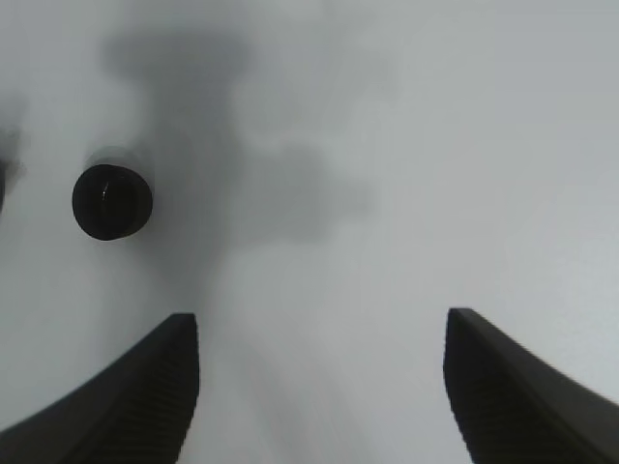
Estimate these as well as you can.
The distance from the camera to the teacup at <112, 202> is 13.3 inches.
The distance from the camera to the spot at <593, 124> is 11.6 inches.
The distance from the camera to the spot at <295, 142> is 13.0 inches.
The distance from the camera to the spot at <53, 295> is 14.4 inches.
The distance from the camera to the spot at <476, 141> is 12.1 inches.
